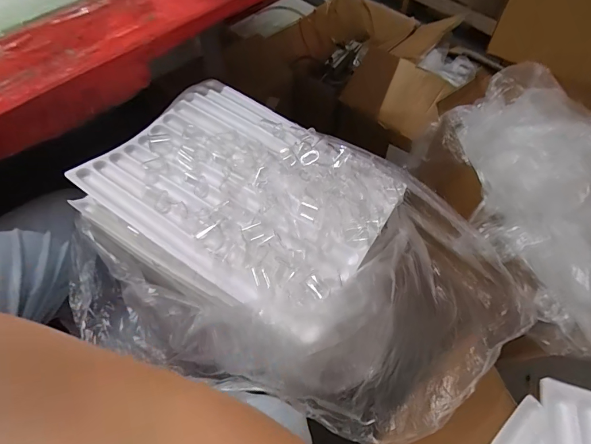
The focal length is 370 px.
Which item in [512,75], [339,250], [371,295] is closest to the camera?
[371,295]

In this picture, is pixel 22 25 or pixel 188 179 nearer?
pixel 188 179

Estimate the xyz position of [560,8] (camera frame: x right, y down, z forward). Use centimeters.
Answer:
(68.1, -54.8, 96.2)

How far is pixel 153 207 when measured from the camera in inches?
19.67

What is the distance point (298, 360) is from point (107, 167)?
37.8 cm

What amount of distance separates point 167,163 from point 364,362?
38.4 centimetres

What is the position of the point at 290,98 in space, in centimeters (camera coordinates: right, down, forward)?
(-1.4, -36.9, 112.0)

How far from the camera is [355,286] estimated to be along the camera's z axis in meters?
0.447

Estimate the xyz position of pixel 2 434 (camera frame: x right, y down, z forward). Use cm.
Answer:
(-13.0, 9.4, 16.5)

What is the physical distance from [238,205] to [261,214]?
0.043 m

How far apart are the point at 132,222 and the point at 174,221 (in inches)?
2.08

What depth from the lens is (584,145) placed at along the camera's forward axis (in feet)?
1.867

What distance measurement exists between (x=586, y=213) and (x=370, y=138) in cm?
56.1

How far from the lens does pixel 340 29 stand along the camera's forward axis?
1318 mm

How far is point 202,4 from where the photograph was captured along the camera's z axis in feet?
1.916

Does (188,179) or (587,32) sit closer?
(188,179)

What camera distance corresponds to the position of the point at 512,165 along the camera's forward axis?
595 mm

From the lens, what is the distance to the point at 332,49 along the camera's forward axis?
126.2 cm

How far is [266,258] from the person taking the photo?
47.6 centimetres

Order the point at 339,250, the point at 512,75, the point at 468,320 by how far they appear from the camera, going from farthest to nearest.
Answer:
the point at 512,75
the point at 468,320
the point at 339,250

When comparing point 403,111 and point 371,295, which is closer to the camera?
point 371,295

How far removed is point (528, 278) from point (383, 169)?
27.2 cm

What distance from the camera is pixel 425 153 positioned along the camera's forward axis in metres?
0.856
